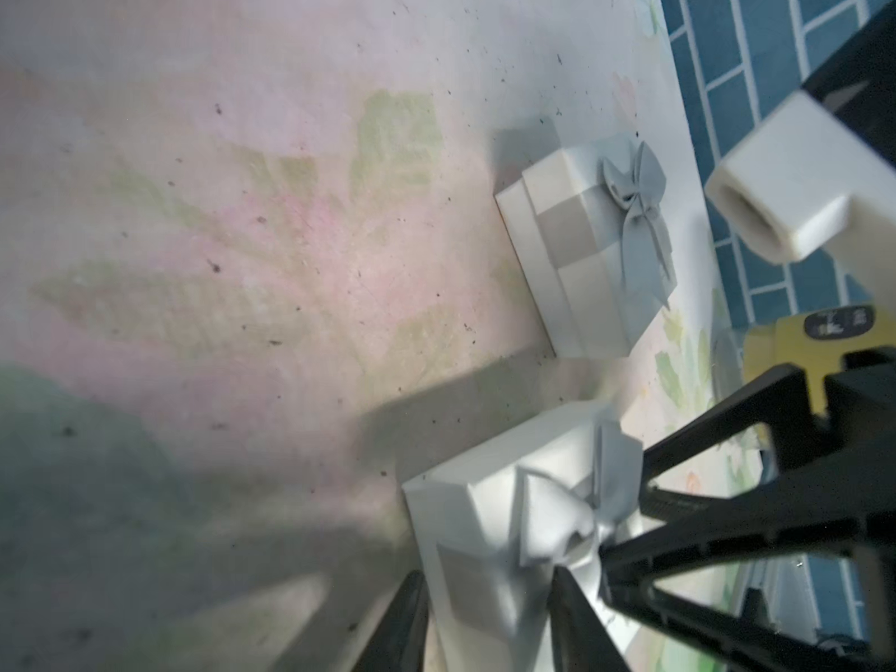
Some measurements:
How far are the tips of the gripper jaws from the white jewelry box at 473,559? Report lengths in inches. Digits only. 0.3
